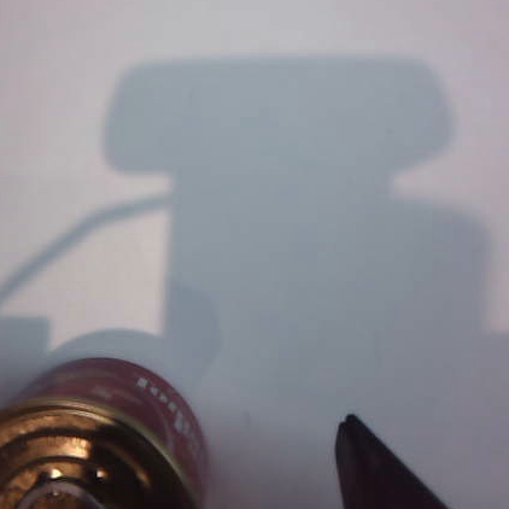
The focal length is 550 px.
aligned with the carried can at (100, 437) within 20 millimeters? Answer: Yep.
